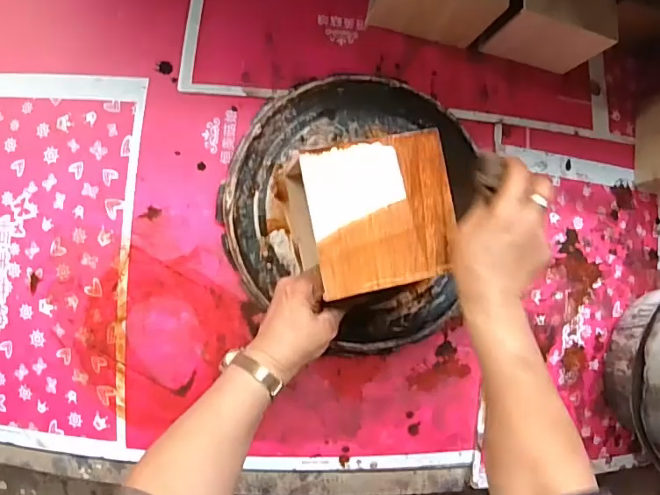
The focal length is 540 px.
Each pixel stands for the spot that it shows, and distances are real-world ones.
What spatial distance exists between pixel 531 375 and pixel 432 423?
9.26 inches

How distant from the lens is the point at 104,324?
0.532 meters

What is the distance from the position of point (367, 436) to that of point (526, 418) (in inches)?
9.71

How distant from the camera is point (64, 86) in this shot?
21.10 inches

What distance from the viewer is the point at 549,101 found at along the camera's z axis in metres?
0.632

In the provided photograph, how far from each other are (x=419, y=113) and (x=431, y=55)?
79 millimetres

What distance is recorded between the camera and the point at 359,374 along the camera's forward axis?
0.574 meters

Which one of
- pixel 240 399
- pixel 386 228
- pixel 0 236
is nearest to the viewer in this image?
pixel 240 399

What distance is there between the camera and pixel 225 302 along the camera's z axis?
0.556 metres

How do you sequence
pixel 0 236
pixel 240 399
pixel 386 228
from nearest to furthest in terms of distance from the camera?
pixel 240 399 < pixel 386 228 < pixel 0 236

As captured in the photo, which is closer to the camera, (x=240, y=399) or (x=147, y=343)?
(x=240, y=399)

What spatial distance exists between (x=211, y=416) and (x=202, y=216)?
242mm

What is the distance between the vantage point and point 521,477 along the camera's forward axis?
0.358 meters

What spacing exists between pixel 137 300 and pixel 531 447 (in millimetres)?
405

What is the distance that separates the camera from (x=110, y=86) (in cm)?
54.4

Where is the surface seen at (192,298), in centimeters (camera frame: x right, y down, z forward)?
(-14.4, 5.3, 55.3)

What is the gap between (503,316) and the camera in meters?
0.404

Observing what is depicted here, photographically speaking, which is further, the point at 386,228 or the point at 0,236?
the point at 0,236

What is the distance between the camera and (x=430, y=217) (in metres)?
0.459

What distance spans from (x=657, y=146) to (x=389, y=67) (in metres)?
0.369

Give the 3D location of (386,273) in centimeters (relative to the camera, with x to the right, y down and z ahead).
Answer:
(4.7, 2.1, 45.2)

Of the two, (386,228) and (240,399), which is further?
(386,228)

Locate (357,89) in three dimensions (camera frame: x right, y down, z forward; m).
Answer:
(0.030, -0.175, 0.581)
